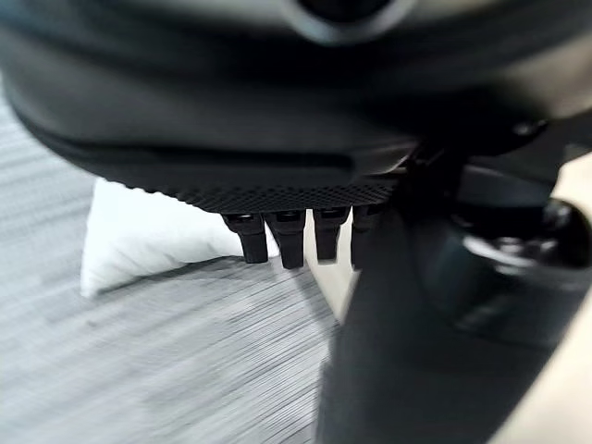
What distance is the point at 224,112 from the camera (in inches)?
2.03

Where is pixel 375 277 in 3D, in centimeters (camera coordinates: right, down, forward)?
(1.7, 1.2, 7.4)

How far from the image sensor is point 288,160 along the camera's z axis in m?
0.063

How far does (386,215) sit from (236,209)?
4.8 centimetres

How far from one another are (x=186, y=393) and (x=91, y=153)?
627mm

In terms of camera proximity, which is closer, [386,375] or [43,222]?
[386,375]

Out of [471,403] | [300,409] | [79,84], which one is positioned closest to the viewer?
[79,84]

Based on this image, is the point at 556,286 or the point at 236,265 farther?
the point at 236,265

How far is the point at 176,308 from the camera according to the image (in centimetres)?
62.0

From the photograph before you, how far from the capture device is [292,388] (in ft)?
1.858

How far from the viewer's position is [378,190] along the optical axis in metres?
0.080

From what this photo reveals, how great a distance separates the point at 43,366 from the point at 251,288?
1.421 feet

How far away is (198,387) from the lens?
1.828 ft

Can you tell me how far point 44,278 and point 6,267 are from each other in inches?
4.13

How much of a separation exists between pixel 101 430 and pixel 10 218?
1.882ft

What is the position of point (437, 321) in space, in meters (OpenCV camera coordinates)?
(0.028, 0.020, 0.062)

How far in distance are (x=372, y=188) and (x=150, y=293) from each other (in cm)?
68.3

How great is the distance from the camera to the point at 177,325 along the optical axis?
606mm

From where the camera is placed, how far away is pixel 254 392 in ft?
1.835

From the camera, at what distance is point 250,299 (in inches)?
25.20

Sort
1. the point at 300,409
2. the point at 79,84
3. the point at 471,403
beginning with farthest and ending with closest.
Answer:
the point at 300,409 → the point at 471,403 → the point at 79,84

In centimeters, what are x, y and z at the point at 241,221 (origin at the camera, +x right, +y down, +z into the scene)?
(-3.1, -0.5, 12.6)
